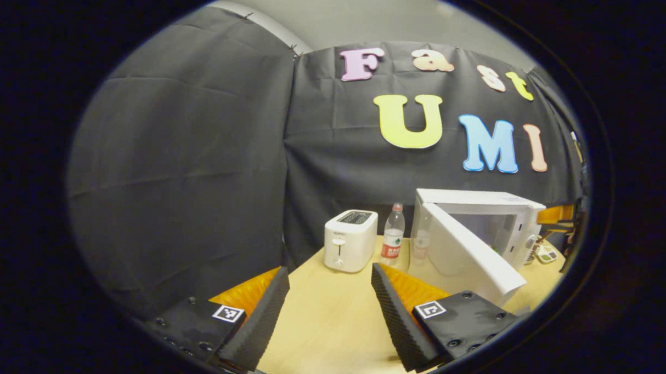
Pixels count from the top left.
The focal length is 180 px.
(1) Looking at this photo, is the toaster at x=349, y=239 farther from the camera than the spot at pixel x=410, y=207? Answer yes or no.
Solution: no
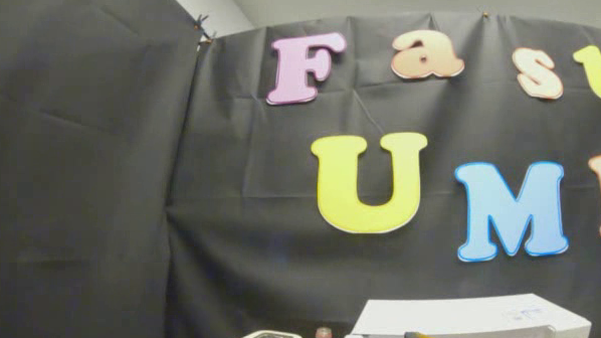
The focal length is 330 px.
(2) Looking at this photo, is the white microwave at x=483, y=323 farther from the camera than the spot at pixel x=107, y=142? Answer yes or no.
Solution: no
